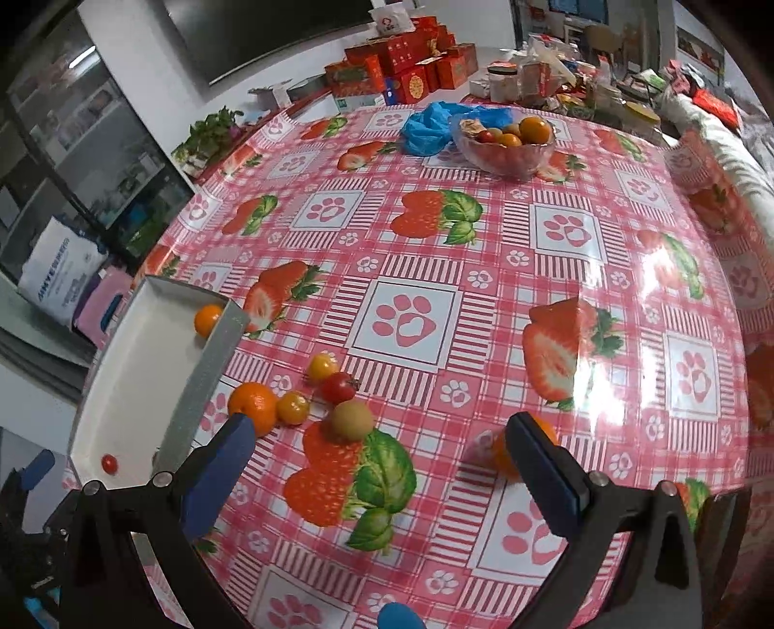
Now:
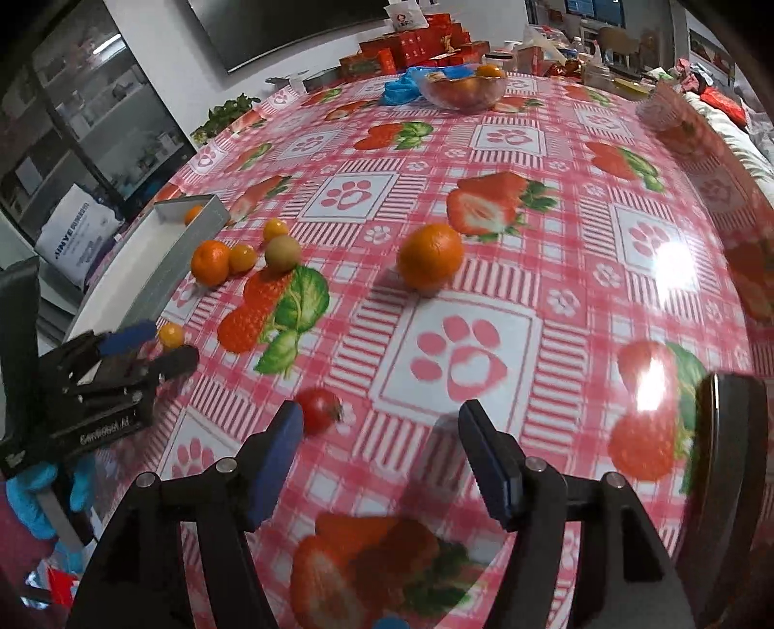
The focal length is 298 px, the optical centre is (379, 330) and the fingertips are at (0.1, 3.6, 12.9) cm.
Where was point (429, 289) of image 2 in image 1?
[517, 469]
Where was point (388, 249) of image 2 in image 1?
[470, 416]
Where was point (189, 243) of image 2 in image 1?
[212, 361]
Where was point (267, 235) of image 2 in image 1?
[313, 372]
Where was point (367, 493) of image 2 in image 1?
[470, 628]
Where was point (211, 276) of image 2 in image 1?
[257, 426]
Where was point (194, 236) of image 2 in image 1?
[216, 353]
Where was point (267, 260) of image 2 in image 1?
[333, 422]
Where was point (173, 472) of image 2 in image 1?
[271, 619]
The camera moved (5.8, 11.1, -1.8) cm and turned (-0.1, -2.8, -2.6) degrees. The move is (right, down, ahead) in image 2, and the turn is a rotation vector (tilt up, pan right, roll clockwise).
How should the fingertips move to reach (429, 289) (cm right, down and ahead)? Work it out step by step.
Match in image 1: (517, 469)
Lens distortion: too large to triangulate
Depth by eye: about 15.5 cm
Right of the camera = (x - centre x) * depth / focal length = (429 - 379) * 15.5 / 298 = 2.6 cm
Down from the camera = (y - centre y) * depth / focal length = (289 - 330) * 15.5 / 298 = -2.1 cm
Offset = (right, down, depth) - fingertips = (2.6, -2.1, 15.5) - (0.1, 3.6, 12.9) = (2.5, -5.7, 2.6) cm
Between the fingers? no
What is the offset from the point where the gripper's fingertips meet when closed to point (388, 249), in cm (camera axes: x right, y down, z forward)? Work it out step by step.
Match in image 1: (470, 416)
Lens distortion: small
With the camera's turn undone = (470, 416) rotated by (0.1, 2.8, 2.6) degrees = (482, 421)
Parallax in y = 421 - 249 = 172 px
Pixels from centre = 421 - 330 = 91 px
Depth = (focal length * move down - pixels from centre * move ahead) / parallax = (298 * 11.1 - 91 * (-1.8)) / 172 = (3307.8 - (-163.8)) / 172 = 3471.6 / 172 = 20.2 cm
Right of the camera: about 0.6 cm
Down from the camera: about -5.7 cm
Offset = (right, down, depth) - fingertips = (0.6, -5.7, 20.2) - (0.1, 3.6, 12.9) = (0.5, -9.3, 7.3) cm
Between the fingers? no
